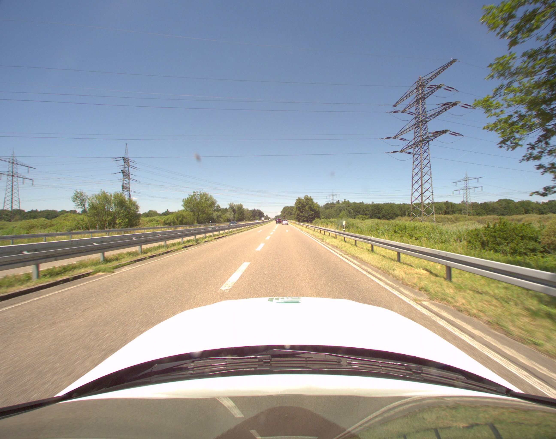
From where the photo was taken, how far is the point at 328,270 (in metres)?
6.16

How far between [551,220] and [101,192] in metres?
54.3

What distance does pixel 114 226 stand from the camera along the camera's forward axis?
37517 mm

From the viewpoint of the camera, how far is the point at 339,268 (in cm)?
631

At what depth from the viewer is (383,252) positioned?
891cm

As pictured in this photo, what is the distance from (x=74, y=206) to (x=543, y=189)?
49951 mm

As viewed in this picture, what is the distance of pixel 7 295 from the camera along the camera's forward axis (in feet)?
14.0

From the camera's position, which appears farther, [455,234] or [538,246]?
[455,234]

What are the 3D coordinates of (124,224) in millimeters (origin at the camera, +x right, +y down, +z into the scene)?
(-26530, 1012, 35124)

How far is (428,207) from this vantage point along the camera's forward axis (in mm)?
32306

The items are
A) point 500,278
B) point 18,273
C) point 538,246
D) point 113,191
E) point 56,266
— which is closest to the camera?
point 500,278

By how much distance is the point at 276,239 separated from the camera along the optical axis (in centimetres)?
1611

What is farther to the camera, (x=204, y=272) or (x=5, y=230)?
(x=5, y=230)

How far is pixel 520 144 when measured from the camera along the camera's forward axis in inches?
249

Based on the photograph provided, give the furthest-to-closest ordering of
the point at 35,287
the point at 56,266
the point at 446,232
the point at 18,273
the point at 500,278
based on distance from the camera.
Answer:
1. the point at 446,232
2. the point at 56,266
3. the point at 18,273
4. the point at 35,287
5. the point at 500,278

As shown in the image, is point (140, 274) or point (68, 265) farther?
point (68, 265)

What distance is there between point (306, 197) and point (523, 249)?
64.1 meters

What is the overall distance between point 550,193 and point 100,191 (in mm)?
47505

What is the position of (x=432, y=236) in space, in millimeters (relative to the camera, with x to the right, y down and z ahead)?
(14068, 1642, 19492)

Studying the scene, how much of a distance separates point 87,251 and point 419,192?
1524 inches

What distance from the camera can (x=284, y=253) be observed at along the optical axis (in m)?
9.50

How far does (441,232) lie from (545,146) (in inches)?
788

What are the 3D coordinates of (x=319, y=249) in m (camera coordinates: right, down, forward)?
(1.88, 1.52, 10.30)
